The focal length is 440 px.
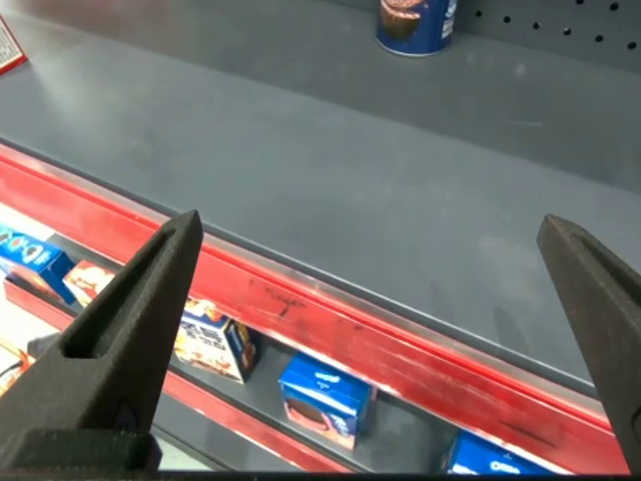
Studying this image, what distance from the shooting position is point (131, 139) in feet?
1.034

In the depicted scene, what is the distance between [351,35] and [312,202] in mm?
207

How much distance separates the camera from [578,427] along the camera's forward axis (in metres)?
0.208

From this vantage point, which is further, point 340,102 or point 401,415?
point 401,415

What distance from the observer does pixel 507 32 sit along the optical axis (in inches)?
15.00

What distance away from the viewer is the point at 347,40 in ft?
1.298

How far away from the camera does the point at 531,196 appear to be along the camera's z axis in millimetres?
281

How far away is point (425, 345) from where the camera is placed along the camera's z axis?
22.5 centimetres

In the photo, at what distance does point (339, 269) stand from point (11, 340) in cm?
135.3

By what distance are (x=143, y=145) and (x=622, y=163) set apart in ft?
1.098

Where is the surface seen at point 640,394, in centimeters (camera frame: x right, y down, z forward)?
(5.9, 2.9, 7.9)

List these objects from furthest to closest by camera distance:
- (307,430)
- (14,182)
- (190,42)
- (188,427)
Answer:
(188,427)
(307,430)
(190,42)
(14,182)

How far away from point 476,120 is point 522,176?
0.062m

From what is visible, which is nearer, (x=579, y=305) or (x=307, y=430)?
(x=579, y=305)

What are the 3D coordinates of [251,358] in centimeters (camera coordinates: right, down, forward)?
(-9.2, 15.8, 59.8)

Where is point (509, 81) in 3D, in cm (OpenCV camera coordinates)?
(15.7, -13.2, 35.8)

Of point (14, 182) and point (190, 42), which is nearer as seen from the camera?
point (14, 182)

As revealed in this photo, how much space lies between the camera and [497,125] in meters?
0.324

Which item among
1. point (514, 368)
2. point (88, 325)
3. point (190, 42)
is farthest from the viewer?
point (190, 42)

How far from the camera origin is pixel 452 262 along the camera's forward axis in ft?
0.825

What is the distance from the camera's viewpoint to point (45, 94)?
0.350m

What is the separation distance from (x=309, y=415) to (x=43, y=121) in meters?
0.390

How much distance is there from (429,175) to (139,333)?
0.798 feet
